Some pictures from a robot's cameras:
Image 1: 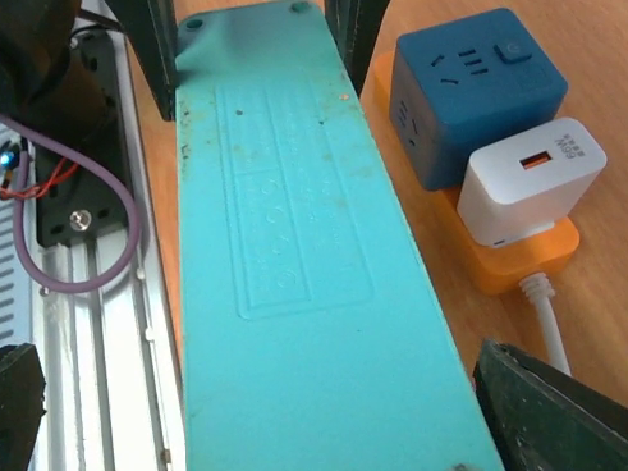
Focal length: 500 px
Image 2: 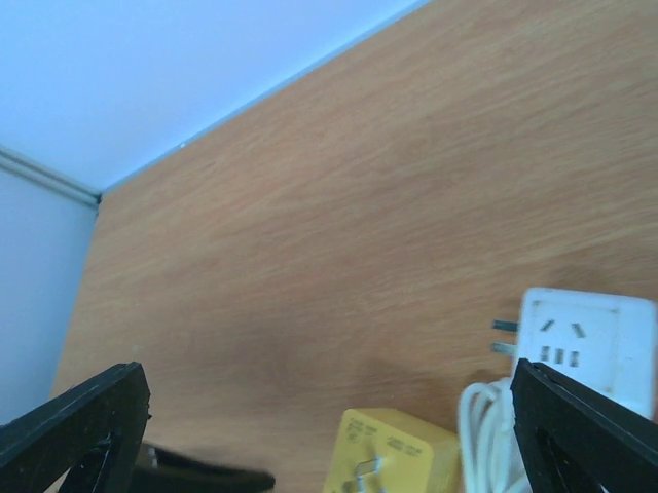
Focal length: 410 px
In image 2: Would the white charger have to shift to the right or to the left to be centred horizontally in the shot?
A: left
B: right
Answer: A
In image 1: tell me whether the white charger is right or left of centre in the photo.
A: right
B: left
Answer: A
